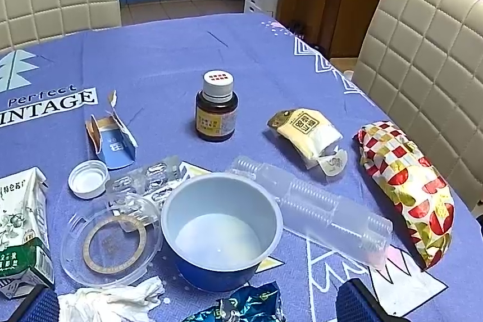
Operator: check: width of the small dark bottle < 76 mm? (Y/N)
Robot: Y
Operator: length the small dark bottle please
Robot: 75 mm
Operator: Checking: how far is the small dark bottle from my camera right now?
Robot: 343 mm
